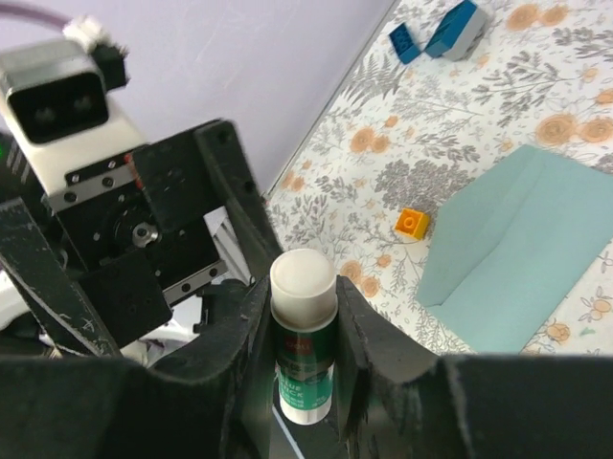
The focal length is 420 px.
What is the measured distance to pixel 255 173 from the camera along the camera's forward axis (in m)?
0.840

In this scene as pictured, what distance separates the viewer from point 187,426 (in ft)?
0.165

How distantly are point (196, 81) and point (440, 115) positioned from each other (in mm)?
403

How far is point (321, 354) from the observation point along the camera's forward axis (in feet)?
0.384

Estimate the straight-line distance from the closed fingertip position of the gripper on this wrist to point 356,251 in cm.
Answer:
44.7

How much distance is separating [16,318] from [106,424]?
1.737 feet

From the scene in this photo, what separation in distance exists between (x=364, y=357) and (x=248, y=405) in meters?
0.024

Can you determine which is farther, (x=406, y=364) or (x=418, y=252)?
(x=418, y=252)

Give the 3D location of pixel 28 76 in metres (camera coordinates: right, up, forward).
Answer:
(-0.122, 0.067, 0.181)

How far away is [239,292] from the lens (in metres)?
0.541

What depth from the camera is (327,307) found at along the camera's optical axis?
0.111 meters

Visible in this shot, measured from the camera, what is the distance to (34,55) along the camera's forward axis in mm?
187

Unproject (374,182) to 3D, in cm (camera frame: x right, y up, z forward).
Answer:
(10.1, 7.0, 61.1)

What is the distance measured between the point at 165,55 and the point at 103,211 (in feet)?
1.716

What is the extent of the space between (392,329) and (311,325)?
25mm

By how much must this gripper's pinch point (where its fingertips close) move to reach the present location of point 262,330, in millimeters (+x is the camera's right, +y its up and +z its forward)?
(-10, -5, -47)

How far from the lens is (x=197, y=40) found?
2.206 feet

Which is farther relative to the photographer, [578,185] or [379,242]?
[379,242]

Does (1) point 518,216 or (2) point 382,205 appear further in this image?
(2) point 382,205

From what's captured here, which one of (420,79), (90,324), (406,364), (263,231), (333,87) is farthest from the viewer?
(333,87)

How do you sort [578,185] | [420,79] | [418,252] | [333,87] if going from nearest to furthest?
[578,185], [418,252], [420,79], [333,87]

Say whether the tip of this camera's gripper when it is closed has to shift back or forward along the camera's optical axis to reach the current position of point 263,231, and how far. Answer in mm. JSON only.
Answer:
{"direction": "forward", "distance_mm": 77}

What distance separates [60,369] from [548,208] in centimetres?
48.3

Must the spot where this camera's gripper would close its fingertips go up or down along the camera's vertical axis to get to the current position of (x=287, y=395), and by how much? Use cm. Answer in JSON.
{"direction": "down", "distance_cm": 3.3}

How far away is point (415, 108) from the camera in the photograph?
60.7cm

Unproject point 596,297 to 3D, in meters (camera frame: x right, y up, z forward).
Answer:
(0.267, -0.063, 0.376)

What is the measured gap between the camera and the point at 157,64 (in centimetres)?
65.9
